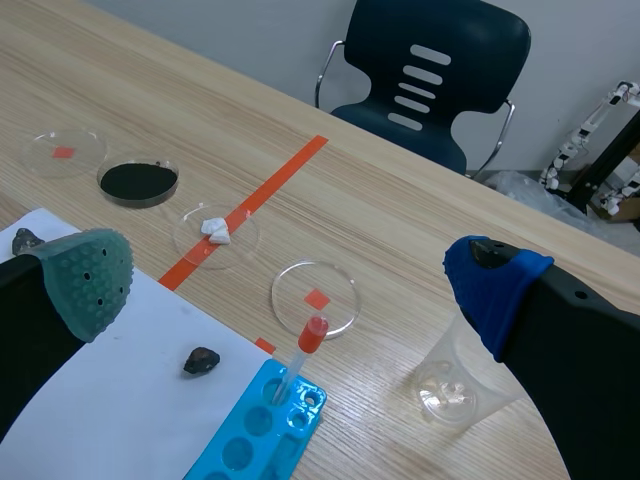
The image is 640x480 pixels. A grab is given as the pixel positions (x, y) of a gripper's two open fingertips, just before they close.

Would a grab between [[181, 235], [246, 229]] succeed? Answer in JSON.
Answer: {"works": true}

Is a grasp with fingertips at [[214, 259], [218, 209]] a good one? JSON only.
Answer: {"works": true}

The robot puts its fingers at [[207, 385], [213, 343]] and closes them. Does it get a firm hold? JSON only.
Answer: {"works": true}

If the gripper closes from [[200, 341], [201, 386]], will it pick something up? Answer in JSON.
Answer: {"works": true}

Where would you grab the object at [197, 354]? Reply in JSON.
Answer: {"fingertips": [[200, 386], [205, 342]]}

